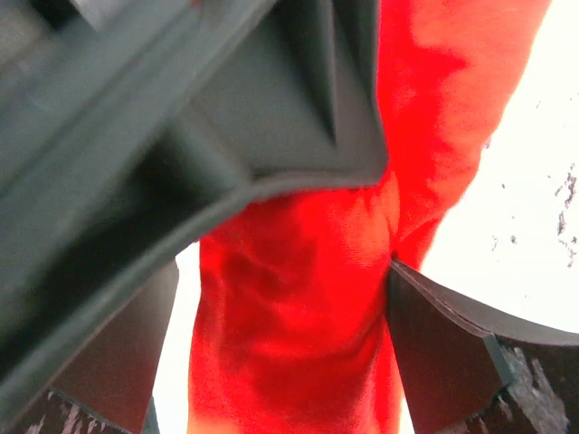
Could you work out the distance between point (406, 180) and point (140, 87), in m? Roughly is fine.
0.10 meters.
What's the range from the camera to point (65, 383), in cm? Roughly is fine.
8 centimeters.
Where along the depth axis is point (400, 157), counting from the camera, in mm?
122 millimeters.
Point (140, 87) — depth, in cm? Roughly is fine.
4 centimeters.
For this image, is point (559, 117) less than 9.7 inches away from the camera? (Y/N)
Y.
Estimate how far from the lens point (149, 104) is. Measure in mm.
41 millimeters.
